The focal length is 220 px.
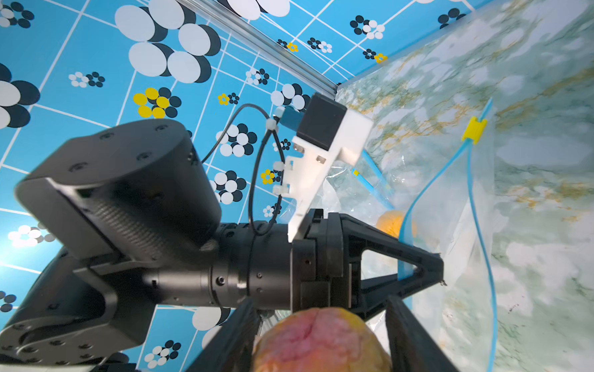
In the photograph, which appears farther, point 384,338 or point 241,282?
point 384,338

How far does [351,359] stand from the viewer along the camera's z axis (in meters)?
0.069

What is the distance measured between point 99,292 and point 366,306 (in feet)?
0.562

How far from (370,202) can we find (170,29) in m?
0.660

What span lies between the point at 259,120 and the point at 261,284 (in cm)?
63.2

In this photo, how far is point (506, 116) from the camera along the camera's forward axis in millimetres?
293

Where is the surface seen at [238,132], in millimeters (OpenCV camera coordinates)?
(-176, -155, 698)

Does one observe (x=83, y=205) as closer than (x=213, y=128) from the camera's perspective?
Yes

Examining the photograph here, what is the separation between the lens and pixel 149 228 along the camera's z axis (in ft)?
0.399

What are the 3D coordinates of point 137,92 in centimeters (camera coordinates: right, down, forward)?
(-40.4, -22.2, 59.9)

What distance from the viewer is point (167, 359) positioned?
0.693m

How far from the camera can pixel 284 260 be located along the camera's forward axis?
149 mm

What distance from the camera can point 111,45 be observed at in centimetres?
57.0

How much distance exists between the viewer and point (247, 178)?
0.722m

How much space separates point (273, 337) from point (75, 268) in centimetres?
13.0

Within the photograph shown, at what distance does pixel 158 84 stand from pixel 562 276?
2.708 feet

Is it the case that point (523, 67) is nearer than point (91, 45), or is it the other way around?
point (523, 67)

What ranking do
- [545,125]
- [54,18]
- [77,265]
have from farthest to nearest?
[54,18]
[545,125]
[77,265]

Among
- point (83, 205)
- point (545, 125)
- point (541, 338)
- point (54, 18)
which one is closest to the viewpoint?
point (83, 205)

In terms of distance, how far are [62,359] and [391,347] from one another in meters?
0.191

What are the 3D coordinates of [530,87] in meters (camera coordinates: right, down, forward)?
(0.319, -0.125, 0.279)

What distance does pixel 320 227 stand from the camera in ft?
0.519

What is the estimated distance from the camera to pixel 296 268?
129 millimetres
